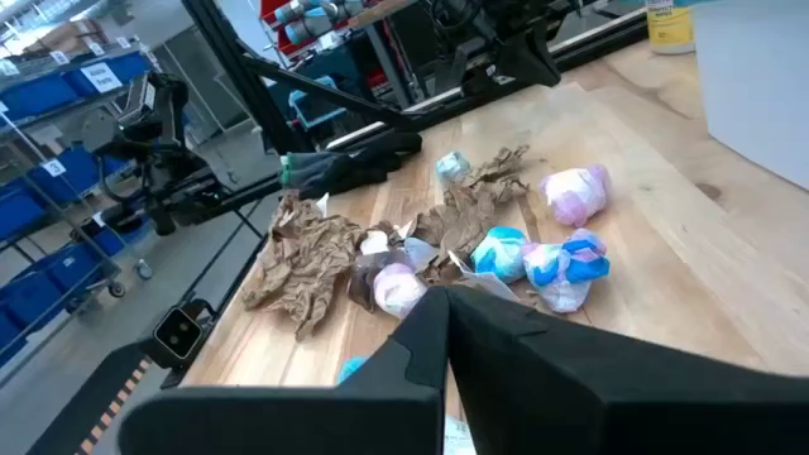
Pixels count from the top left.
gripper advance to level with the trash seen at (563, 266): 147 millimeters
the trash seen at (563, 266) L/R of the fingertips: Right
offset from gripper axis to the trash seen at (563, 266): Right 92 millimeters, down 60 millimeters
